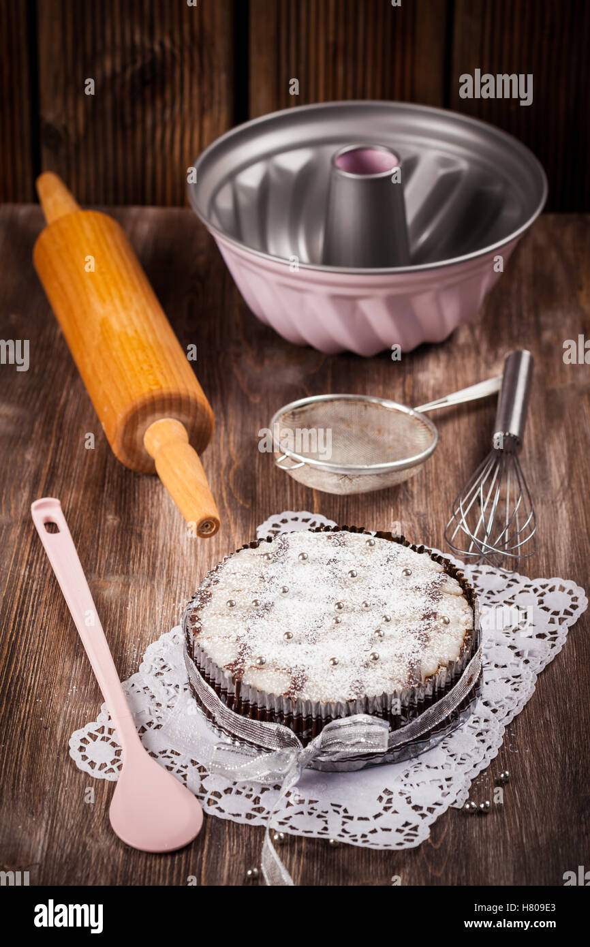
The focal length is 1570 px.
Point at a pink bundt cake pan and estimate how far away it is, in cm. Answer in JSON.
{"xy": [436, 204], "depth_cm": 116.5}
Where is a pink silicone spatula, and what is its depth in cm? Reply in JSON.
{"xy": [141, 776], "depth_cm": 79.2}
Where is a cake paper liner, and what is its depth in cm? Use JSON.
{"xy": [333, 710], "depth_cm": 78.2}
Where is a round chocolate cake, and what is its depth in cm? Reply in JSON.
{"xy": [329, 629], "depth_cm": 82.0}
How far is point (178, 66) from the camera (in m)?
1.269
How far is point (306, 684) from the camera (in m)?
0.790
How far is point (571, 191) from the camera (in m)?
1.322
